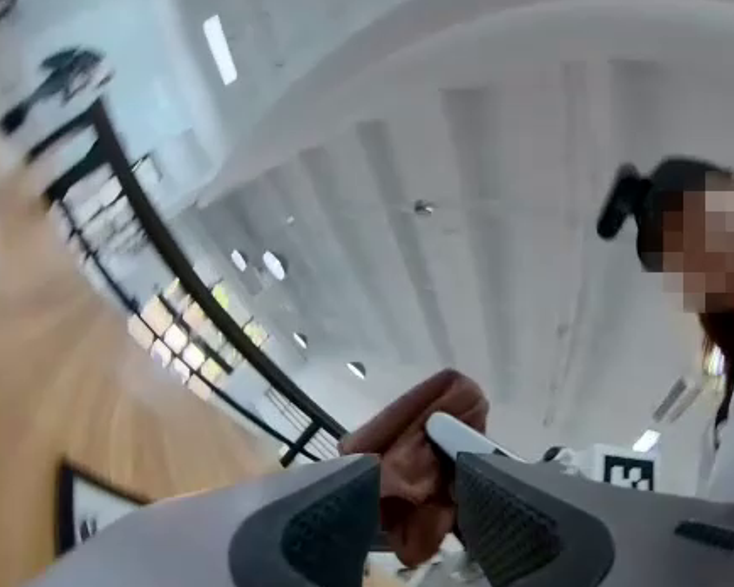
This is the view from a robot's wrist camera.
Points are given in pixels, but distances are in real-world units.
[INFO] the spot at pixel x=518, y=246 to the spot at pixel x=555, y=252 dist: 49 cm
[INFO] the spot at pixel x=518, y=246 depth (from camera): 290 cm
[INFO] extra camera distance the spot at pixel x=498, y=227 compared to the spot at pixel x=555, y=252: 46 cm
[INFO] lens-to-spot at pixel x=628, y=261 distance: 185 cm
[INFO] depth to the spot at pixel x=325, y=212: 556 cm
[INFO] the spot at pixel x=487, y=178 camera distance: 274 cm
